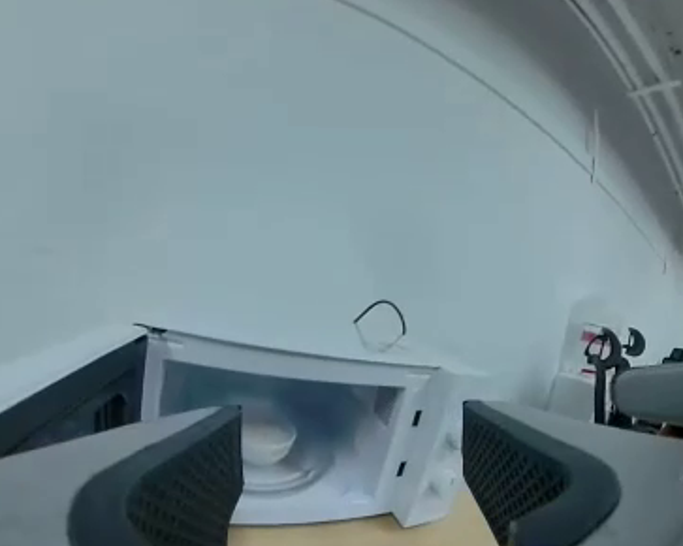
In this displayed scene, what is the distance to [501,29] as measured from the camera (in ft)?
3.57

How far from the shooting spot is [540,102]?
1180mm

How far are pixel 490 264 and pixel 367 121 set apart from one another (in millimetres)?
711

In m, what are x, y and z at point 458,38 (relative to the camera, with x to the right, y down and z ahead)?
(0.507, -1.034, 0.977)

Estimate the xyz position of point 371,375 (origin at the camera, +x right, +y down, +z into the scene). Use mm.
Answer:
(32, 111, 297)

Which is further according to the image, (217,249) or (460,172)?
(460,172)

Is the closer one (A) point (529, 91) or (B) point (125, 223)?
(B) point (125, 223)

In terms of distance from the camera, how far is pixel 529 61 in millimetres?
1162

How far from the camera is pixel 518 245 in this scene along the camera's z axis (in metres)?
1.11

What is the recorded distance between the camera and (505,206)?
1071 millimetres

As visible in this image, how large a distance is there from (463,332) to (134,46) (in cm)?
143.4

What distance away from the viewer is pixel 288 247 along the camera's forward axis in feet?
2.54

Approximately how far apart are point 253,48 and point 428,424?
1.01 metres

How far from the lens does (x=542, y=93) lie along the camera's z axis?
1.19m

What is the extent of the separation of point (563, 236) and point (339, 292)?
4.143ft

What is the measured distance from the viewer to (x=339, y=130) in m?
0.81
